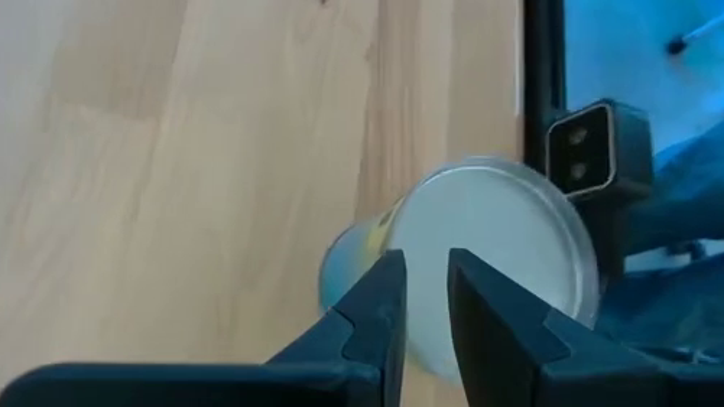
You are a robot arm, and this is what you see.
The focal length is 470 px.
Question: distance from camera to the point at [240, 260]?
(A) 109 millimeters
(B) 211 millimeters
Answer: (B)

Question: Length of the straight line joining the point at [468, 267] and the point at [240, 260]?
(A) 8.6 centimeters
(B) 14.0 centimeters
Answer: (B)

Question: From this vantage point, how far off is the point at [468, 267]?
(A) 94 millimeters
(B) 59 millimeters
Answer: (A)

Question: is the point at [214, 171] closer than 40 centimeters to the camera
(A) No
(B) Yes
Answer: (B)

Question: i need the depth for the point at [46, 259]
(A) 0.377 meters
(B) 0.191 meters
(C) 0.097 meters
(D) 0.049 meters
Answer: (B)

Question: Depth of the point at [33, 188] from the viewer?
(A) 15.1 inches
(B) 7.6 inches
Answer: (B)

